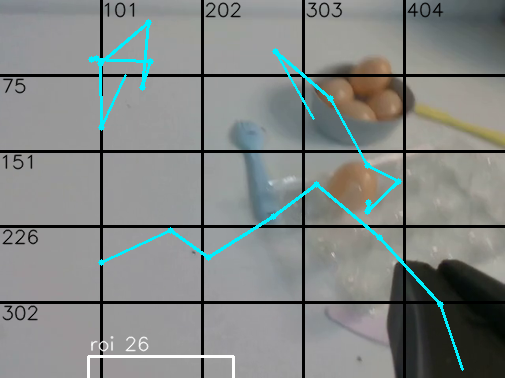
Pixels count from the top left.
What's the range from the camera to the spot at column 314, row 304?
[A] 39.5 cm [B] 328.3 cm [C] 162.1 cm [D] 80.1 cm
[A]
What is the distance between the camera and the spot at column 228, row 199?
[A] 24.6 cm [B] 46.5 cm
[B]
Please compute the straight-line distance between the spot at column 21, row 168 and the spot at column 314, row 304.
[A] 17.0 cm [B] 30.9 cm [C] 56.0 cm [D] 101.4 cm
[B]
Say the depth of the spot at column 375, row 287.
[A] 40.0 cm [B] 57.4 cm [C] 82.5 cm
[A]
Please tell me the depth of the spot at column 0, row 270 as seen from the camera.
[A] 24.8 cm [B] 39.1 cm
[B]
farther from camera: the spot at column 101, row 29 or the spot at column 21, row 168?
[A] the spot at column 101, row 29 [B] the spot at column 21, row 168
[A]
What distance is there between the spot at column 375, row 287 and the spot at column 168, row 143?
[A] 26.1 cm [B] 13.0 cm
[A]
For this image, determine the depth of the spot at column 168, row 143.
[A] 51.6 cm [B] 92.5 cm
[A]
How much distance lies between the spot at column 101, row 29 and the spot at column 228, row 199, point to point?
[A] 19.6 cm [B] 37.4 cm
[B]
